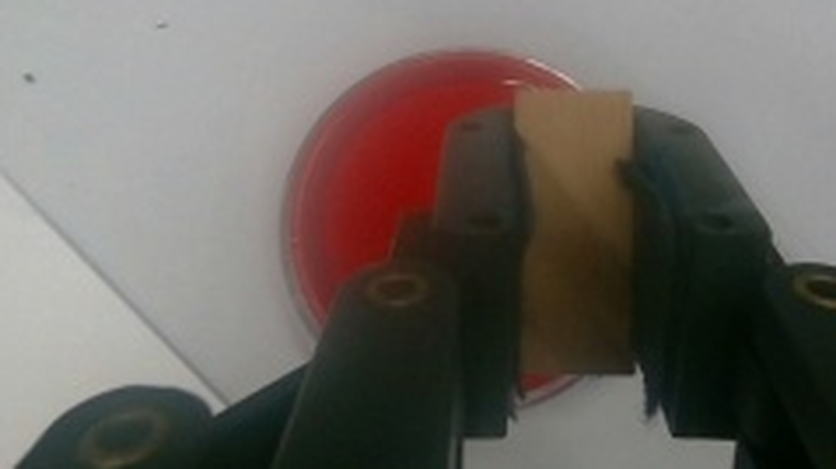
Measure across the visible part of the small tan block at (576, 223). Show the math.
Real size ≈ 3.5 cm
Endpoints: (572, 91), (582, 371)
Size in the image = √((582 − 572)² + (371 − 91)²) = 280 px
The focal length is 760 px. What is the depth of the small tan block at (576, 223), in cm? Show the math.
Distance from the camera = focal length × real size / size in the image = 760 × 3.5 / 280 = 9.5 cm
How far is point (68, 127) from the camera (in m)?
0.178
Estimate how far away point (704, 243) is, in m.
0.075
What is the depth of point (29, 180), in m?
0.174
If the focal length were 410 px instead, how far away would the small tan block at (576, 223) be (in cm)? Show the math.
Distance from the camera = focal length × real size / size in the image = 410 × 3.5 / 280 = 5.1 cm
